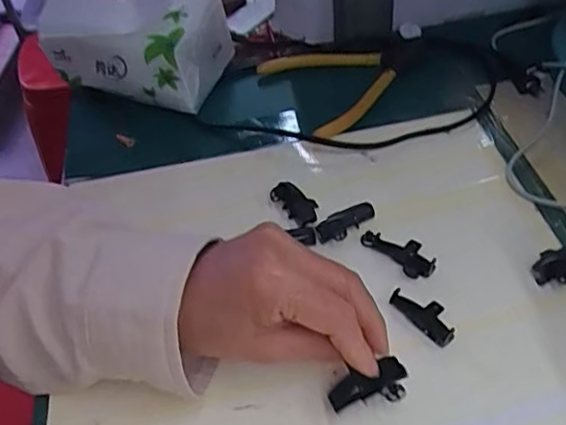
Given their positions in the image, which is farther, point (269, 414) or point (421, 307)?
point (421, 307)

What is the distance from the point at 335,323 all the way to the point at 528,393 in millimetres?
120

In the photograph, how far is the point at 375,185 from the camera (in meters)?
0.42

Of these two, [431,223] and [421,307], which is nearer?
[421,307]

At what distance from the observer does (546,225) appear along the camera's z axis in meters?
0.39

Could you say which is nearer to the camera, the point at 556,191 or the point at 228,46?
the point at 556,191

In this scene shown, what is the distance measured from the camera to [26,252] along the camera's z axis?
319 mm

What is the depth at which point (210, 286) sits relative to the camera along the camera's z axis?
0.28 metres

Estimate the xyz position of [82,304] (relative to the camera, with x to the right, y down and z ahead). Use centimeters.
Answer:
(-9.8, 4.5, 29.6)

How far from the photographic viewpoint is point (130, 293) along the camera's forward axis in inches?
11.34

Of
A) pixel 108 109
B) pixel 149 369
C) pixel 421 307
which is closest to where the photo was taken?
pixel 149 369

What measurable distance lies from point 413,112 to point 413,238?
0.435 ft

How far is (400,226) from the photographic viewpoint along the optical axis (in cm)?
39.8

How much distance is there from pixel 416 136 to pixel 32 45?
107.3 centimetres

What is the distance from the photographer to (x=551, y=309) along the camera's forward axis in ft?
1.14

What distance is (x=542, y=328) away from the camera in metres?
0.34

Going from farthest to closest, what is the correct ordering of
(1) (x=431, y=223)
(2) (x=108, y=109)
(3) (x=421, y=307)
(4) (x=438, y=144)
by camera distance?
1. (2) (x=108, y=109)
2. (4) (x=438, y=144)
3. (1) (x=431, y=223)
4. (3) (x=421, y=307)

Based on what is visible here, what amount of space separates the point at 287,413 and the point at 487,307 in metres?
0.13

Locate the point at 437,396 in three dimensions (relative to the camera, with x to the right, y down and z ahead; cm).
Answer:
(8.2, 9.8, 31.8)

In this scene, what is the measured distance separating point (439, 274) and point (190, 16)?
286mm

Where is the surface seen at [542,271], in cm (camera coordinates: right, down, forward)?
(15.8, 3.6, 36.2)

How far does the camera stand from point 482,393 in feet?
1.04

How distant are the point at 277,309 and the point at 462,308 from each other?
0.452ft
